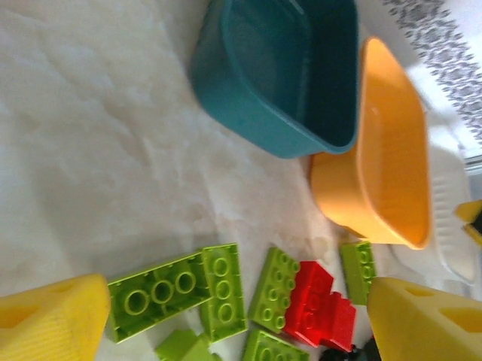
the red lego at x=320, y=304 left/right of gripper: right
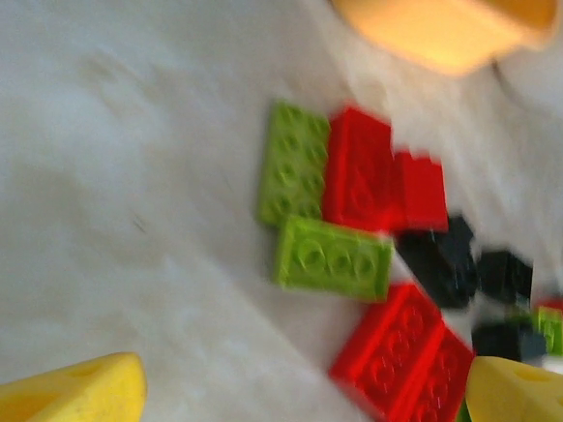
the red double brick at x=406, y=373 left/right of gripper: right
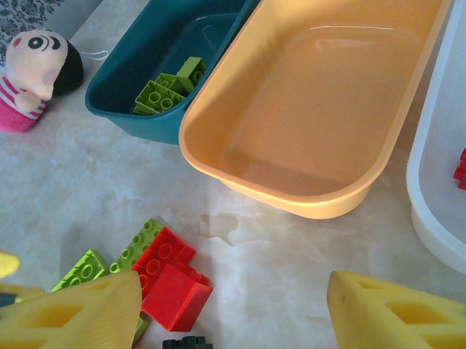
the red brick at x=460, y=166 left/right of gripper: right
